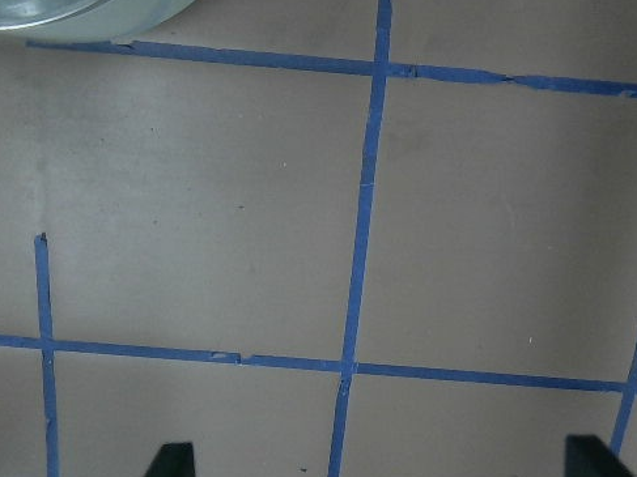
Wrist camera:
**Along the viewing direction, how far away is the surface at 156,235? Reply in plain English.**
Its depth is about 46.9 cm.

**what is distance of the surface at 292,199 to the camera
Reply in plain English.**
45.9 cm or so.

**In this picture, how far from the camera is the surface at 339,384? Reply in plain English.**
Close to 50.7 cm.

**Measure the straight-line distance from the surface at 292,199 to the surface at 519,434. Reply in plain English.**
About 28.3 cm.

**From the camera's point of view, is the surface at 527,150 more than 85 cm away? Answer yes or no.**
no

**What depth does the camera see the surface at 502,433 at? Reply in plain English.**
It's 51.9 cm away.

